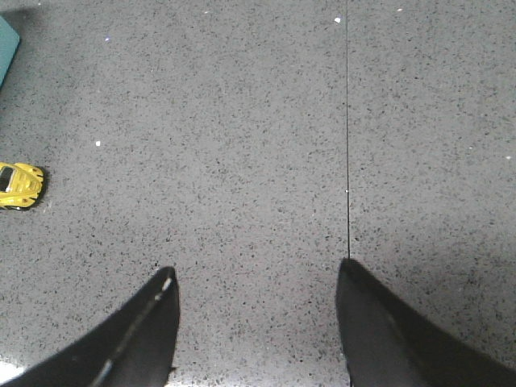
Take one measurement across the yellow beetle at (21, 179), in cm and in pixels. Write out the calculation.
True span ≈ 4.7 cm
Edge pixels: (21, 163), (21, 210)
Span in the image = 210 − 163 = 47 px
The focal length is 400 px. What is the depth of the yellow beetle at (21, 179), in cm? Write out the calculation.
Depth = focal length × true span / span in the image = 400 × 4.7 / 47 = 40.0 cm
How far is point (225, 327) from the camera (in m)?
0.315
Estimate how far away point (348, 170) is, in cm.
33.8
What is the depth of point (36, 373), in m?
0.065
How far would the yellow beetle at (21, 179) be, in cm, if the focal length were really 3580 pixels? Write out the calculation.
Depth = focal length × true span / span in the image = 3580 × 4.7 / 47 = 358.0 cm
